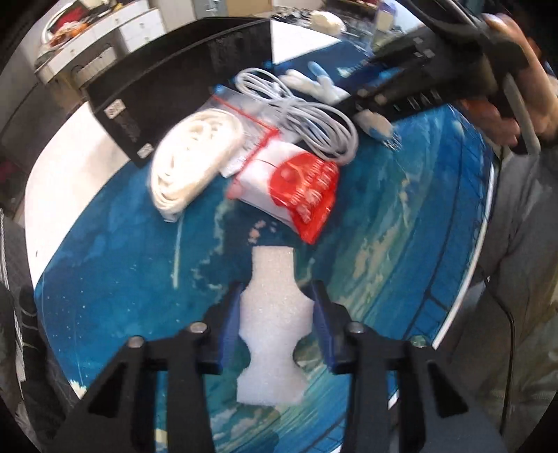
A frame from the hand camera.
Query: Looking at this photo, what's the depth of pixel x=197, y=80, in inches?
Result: 6.4 inches
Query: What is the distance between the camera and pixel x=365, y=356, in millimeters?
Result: 63 millimeters
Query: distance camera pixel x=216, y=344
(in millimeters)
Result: 75 millimeters
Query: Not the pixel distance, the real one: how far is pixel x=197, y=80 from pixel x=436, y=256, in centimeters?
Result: 30.6 centimeters
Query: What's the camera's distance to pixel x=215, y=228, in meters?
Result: 0.178 meters
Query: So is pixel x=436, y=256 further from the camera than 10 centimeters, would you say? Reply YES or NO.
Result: YES
